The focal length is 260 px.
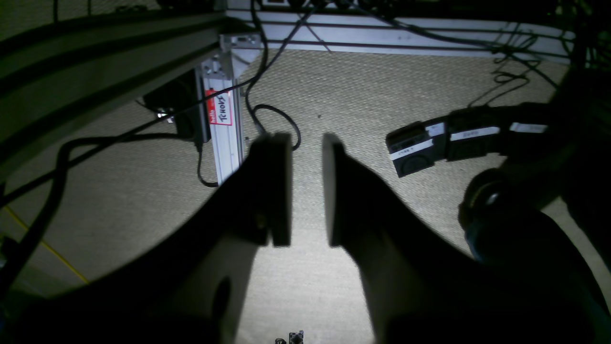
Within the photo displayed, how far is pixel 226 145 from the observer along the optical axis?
0.640 meters

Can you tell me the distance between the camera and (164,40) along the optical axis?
295 millimetres

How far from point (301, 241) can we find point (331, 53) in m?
0.593

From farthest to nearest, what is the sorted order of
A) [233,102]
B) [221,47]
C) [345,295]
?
[345,295] → [233,102] → [221,47]

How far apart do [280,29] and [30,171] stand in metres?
0.942

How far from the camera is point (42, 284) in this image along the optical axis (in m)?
1.100

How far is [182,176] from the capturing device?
782 mm

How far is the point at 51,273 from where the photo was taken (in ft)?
3.474

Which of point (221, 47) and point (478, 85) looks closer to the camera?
point (221, 47)

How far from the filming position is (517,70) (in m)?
0.587

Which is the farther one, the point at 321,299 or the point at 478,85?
the point at 321,299

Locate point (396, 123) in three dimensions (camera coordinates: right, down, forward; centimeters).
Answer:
(22.8, -12.2, 65.8)

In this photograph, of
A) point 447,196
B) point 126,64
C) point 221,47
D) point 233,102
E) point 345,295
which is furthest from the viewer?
point 345,295

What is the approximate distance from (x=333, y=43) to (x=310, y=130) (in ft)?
0.740

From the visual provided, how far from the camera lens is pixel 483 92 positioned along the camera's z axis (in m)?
0.614

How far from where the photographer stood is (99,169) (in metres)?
0.779

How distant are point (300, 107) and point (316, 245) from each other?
488 millimetres

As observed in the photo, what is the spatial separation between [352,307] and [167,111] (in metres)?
1.013

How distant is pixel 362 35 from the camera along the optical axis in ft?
1.613

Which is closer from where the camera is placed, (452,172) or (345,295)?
(452,172)

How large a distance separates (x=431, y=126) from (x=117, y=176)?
35.23 inches

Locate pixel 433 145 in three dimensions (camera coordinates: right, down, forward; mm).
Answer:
(304, -65, 627)

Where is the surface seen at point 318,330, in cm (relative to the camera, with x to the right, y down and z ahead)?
(5.5, 73.3, 121.1)
